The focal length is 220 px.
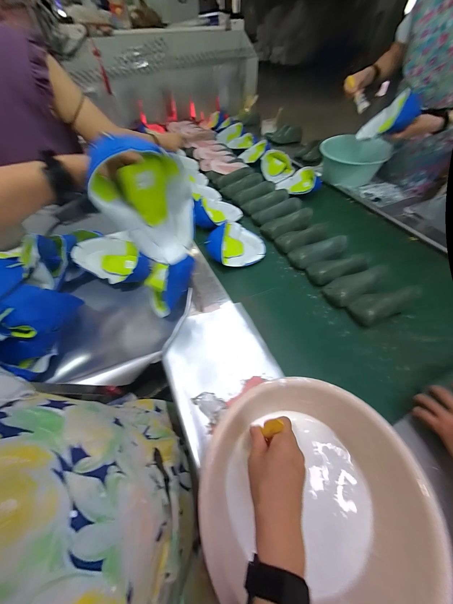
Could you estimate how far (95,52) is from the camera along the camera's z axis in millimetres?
1211

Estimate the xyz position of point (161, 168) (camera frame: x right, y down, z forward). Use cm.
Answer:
(-11.3, -23.1, 38.4)

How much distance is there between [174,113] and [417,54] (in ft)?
4.95

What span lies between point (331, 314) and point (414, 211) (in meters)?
0.72

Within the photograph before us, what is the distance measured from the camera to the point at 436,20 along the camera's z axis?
0.80m

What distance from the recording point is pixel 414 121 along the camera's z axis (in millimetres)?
841

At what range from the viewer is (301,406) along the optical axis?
43.2cm

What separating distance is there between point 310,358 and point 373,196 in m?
0.92

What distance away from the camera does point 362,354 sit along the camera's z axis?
1.937 ft

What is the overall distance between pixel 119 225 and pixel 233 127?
1.70 m

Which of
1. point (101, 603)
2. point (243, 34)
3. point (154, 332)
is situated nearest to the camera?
point (101, 603)

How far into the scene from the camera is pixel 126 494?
0.22 m

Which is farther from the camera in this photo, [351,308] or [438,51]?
[438,51]

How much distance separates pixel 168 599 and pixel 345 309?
2.253 feet

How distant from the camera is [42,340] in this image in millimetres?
497

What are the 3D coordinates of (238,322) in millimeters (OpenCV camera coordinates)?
(34, 57, 611)

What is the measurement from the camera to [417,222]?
36.32 inches

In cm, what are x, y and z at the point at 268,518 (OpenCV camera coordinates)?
(4.6, 23.8, 24.2)

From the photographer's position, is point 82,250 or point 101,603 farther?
point 82,250

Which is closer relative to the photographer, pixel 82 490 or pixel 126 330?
pixel 82 490

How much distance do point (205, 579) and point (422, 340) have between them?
723 mm

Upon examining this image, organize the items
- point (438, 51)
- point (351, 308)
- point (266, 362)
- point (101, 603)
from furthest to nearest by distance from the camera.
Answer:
1. point (438, 51)
2. point (351, 308)
3. point (266, 362)
4. point (101, 603)

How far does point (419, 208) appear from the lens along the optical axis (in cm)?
95.2
